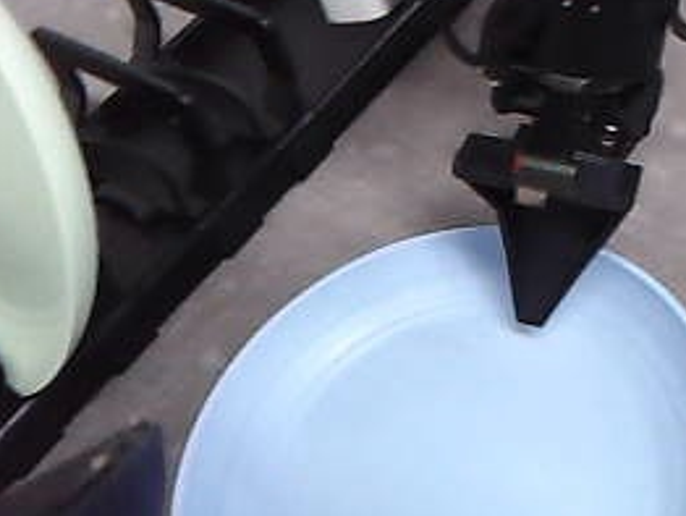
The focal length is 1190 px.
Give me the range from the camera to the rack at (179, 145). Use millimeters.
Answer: About 554 mm.
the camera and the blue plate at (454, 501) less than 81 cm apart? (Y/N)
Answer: Y.
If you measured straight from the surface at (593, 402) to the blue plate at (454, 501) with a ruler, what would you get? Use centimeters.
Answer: Approximately 6.2 cm.
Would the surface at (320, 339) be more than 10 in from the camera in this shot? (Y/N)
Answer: Y.
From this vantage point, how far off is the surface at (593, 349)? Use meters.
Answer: Close to 0.439 m.
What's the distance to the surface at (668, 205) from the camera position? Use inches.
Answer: Maybe 18.8 in.
